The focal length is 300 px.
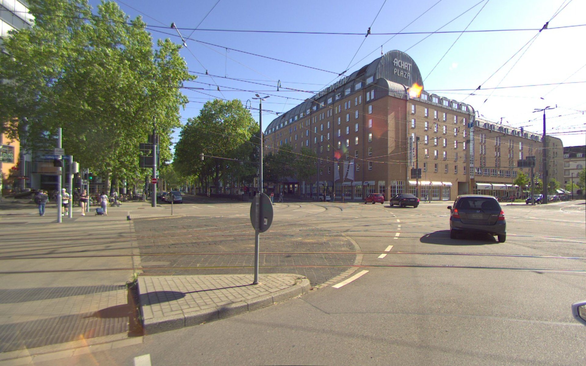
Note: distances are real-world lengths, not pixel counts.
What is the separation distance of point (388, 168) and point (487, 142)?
3884cm

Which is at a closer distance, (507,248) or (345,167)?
(507,248)

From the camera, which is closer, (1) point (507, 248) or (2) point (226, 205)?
(1) point (507, 248)

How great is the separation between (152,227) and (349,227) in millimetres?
8358

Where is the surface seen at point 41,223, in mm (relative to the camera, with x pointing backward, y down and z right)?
(-13822, 1680, -11685)

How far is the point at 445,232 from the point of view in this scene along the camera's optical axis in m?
11.4

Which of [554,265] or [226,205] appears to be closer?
[554,265]

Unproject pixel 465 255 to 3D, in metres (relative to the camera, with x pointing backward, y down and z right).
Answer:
(-7.55, 1.70, 4.28)

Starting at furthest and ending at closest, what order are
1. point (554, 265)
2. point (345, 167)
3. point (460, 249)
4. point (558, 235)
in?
point (345, 167)
point (558, 235)
point (460, 249)
point (554, 265)

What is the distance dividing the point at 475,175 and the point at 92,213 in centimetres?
8004

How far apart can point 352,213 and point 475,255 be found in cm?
1332

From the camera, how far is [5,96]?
84.9 ft

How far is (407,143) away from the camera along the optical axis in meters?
59.4

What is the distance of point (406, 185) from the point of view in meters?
59.7

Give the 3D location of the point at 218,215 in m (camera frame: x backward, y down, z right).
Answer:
(-18.31, 1.78, -4.68)

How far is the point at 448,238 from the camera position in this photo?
32.1ft

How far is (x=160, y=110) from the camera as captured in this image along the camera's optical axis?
30.1 m

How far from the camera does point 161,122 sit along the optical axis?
33.7 m

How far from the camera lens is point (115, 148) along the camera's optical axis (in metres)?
33.7

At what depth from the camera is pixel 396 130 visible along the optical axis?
58.2 meters

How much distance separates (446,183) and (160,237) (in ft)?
228

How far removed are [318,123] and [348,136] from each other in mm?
14225

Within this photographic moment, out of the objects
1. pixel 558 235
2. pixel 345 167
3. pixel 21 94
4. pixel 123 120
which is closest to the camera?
pixel 558 235
